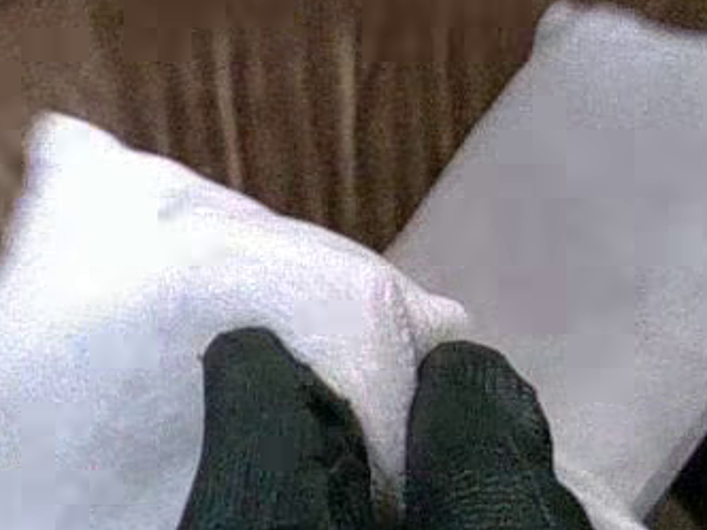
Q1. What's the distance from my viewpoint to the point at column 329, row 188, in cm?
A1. About 70.7cm from the camera.

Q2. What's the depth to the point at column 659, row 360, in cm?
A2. About 43.9cm.

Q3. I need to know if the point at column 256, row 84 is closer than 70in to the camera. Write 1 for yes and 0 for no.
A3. 1

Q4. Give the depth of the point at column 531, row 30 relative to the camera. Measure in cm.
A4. Estimated at 64.9cm.

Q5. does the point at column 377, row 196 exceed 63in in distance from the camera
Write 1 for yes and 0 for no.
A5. 0

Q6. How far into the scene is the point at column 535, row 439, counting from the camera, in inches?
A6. Roughly 3.0in.

